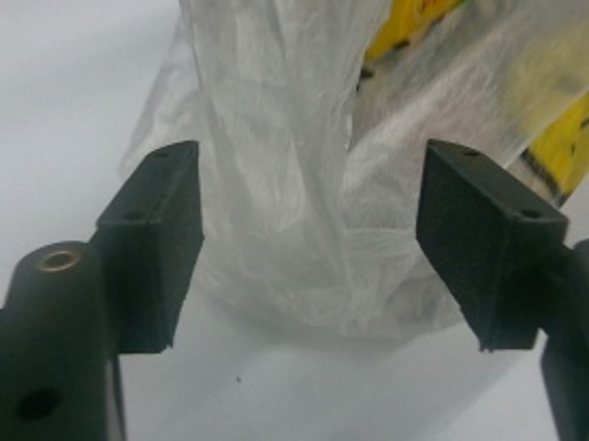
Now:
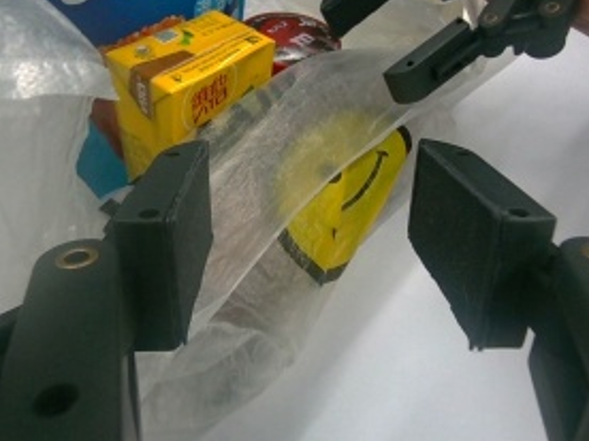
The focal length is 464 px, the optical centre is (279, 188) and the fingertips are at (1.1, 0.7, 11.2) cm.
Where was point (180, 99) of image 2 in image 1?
out of view
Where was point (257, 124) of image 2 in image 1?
[493, 27]
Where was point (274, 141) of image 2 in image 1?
[516, 46]
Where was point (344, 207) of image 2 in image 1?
[582, 125]
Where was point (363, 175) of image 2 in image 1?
out of view
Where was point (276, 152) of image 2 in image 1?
[519, 58]
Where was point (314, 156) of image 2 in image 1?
[561, 68]
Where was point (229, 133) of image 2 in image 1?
[460, 35]
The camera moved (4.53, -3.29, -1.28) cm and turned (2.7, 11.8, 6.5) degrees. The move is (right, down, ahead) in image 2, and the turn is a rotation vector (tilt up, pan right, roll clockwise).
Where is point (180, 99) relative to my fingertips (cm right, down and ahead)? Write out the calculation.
Match in image 1: out of view, so can't triangulate
Depth: about 18.3 cm
Right of the camera = (x - centre x) * depth / focal length = (180 - 279) * 18.3 / 464 = -3.9 cm
Down from the camera = (y - centre y) * depth / focal length = (99 - 188) * 18.3 / 464 = -3.5 cm
Offset = (right, down, depth) - fingertips = (-3.9, -3.5, 18.3) - (1.1, 0.7, 11.2) = (-5.0, -4.2, 7.1) cm
Between the fingers? no
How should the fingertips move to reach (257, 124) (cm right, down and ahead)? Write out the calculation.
Match in image 1: (493, 27)
Lens distortion: small
Without the rotation = (493, 27) rotated by (-2.7, -11.8, -6.5) degrees = (367, 44)
Parallax in x = 367 - 257 = 110 px
Pixels from centre = 367 - 279 = 88 px
Depth = (focal length * move right - pixels from centre * move ahead) / parallax = (464 * 4.53 - 88 * (-1.28)) / 110 = (2101.92 - (-112.64)) / 110 = 2214.56 / 110 = 20.1 cm
Right of the camera = (x - centre x) * depth / focal length = (257 - 279) * 20.1 / 464 = -1.0 cm
Down from the camera = (y - centre y) * depth / focal length = (124 - 188) * 20.1 / 464 = -2.8 cm
Offset = (right, down, depth) - fingertips = (-1.0, -2.8, 20.1) - (1.1, 0.7, 11.2) = (-2.1, -3.5, 8.9) cm
Between the fingers? no
